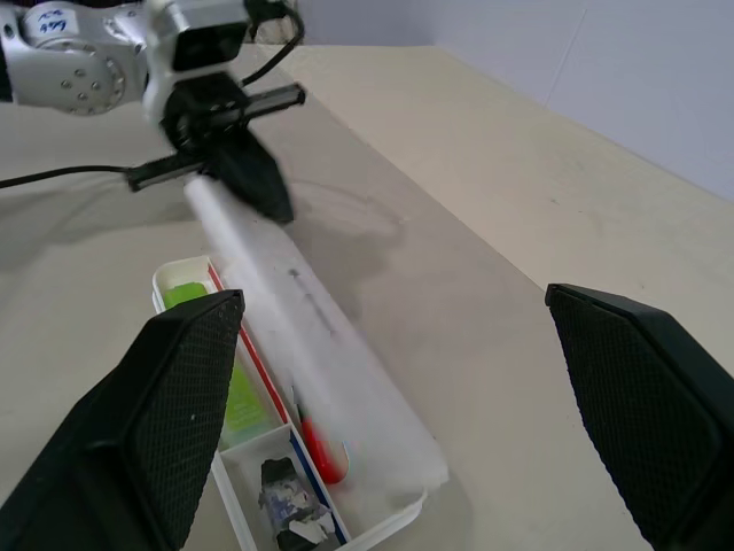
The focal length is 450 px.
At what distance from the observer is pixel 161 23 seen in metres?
0.251

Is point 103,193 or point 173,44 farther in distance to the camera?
point 103,193

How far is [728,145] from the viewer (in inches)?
23.06

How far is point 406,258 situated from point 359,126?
0.263m

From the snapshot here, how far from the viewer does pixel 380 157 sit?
1.693 feet

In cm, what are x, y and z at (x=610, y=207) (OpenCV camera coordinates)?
(29.4, -8.0, 52.9)

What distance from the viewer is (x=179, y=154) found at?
0.987 feet

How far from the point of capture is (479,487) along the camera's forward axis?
0.754ft

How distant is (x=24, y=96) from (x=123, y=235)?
0.104 metres

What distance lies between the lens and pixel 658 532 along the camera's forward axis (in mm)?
66

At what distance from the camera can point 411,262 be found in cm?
37.5

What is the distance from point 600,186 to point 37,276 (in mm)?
594

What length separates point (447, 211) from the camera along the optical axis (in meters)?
0.452

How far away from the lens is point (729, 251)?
48.8 cm

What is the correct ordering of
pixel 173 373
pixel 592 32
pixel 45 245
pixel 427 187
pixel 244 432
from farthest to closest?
1. pixel 592 32
2. pixel 427 187
3. pixel 45 245
4. pixel 244 432
5. pixel 173 373

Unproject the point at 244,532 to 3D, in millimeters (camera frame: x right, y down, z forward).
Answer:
(-50, 111, 194)

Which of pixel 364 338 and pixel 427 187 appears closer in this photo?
pixel 364 338

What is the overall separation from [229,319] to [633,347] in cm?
7.5

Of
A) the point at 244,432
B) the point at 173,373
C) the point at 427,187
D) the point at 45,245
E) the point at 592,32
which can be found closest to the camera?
the point at 173,373

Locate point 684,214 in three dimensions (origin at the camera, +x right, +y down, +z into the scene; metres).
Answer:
(0.396, -0.075, 0.548)

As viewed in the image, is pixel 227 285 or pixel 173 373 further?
pixel 227 285

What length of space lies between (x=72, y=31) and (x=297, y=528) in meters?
0.303

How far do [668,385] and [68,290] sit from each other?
1.056 feet
